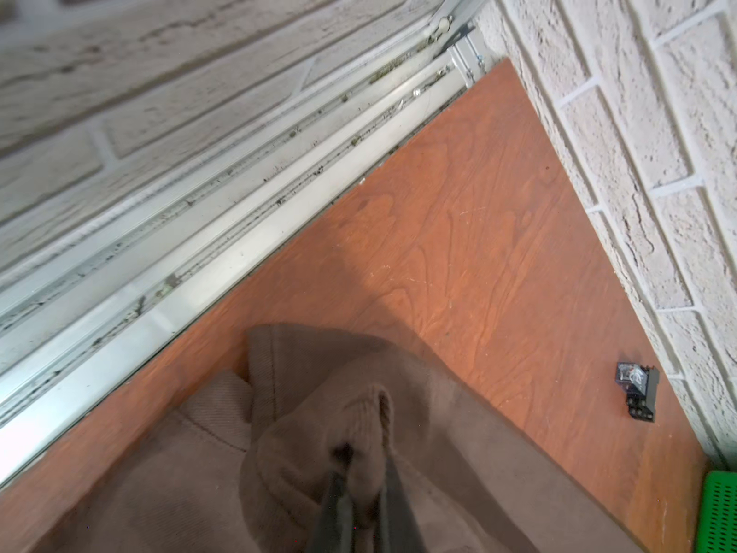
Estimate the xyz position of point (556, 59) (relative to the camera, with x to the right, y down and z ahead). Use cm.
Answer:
(21.3, -23.0, 35.7)

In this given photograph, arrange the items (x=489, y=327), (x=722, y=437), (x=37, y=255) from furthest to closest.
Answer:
(x=722, y=437) > (x=489, y=327) > (x=37, y=255)

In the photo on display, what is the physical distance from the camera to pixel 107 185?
0.554 feet

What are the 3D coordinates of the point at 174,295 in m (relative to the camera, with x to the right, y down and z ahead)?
(-0.120, 0.011, 0.191)

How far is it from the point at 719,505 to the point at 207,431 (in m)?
0.789

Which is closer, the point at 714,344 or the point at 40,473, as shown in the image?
the point at 40,473

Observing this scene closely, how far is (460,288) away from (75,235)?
285mm

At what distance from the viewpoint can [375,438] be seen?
0.084 meters

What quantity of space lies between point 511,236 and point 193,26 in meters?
0.320

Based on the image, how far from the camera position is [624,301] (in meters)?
0.462

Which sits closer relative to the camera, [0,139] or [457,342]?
[0,139]

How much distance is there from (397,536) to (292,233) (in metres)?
0.192

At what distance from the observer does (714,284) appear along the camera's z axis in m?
0.394

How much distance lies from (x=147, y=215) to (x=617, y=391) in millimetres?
565

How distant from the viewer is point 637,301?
1.528 feet

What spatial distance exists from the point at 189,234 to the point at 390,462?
0.637ft

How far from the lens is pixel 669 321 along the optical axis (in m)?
0.456

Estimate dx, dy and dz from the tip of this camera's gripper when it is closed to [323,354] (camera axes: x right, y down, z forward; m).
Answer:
(-0.031, -0.002, 0.119)

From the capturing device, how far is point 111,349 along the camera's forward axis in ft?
0.561

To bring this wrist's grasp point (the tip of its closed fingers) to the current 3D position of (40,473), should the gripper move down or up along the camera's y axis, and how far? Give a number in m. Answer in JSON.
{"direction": "down", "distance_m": 0.034}

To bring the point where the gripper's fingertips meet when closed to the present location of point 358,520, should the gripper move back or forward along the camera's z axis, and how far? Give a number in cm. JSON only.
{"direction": "back", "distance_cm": 2.5}

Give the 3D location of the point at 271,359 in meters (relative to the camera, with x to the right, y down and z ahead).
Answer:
(-0.062, 0.050, 0.196)

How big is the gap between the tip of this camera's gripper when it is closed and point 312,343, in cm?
12.4

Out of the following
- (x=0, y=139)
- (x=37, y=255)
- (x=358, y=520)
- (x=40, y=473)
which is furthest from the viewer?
(x=37, y=255)

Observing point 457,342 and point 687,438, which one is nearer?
point 457,342

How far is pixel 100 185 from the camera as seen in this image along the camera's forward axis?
0.544 ft

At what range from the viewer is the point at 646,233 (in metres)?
0.406
